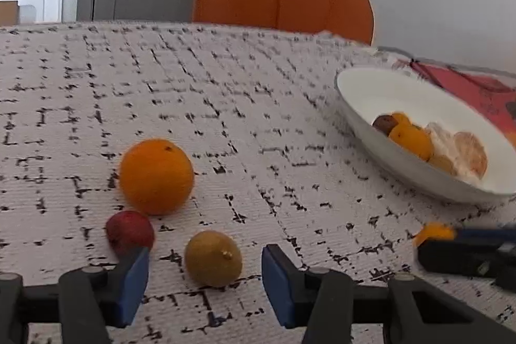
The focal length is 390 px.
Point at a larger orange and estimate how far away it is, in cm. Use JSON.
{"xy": [154, 171], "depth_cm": 19.6}
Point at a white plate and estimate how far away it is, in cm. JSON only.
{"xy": [369, 91], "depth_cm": 36.0}
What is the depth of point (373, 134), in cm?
26.4
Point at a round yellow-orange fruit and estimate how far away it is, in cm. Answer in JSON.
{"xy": [413, 138], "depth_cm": 27.6}
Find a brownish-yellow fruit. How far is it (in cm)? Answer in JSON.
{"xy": [212, 261], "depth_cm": 16.7}
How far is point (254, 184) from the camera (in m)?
0.242
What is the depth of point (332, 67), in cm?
44.4
